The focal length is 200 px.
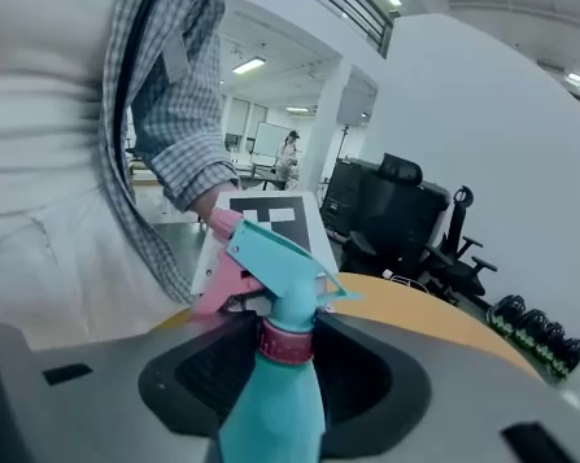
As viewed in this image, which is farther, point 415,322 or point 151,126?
point 415,322

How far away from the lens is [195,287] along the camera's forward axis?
0.390 ft

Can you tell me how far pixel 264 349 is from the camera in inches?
2.99

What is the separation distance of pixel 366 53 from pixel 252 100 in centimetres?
324.0

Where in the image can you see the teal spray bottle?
[270,437]

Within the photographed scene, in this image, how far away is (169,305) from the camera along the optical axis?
22.9 cm

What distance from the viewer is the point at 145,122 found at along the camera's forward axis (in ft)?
0.643

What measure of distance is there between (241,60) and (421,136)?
305.5cm

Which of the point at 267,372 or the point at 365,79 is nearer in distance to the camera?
the point at 267,372

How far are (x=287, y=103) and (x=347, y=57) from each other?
107.89 inches

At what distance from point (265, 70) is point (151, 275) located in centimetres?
419.6

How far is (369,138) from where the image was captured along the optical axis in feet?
7.861

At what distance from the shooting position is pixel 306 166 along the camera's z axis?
2.453 m

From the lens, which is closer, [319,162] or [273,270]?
[273,270]

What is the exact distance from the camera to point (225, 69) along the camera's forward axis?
298.7cm

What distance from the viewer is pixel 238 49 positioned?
7.422 feet

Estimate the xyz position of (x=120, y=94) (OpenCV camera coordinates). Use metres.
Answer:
(-0.155, -0.123, 0.117)

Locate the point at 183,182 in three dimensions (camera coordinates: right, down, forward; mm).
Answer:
(-130, -59, 215)
